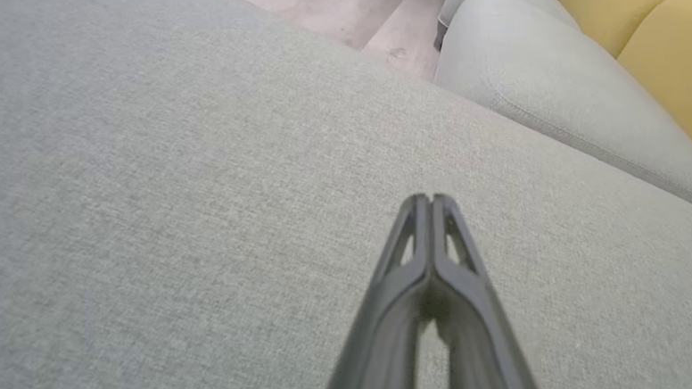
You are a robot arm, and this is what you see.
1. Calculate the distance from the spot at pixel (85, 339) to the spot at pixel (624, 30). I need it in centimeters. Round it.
Roughly 185 centimeters.
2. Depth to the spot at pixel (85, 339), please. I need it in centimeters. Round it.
Roughly 16 centimeters.
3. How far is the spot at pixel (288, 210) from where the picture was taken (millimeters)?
Roughly 230 millimeters.
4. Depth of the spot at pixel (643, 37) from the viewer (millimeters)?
Roughly 1332 millimeters.
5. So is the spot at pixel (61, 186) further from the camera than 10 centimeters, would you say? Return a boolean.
True
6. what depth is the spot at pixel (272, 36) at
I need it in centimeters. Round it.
Roughly 40 centimeters.
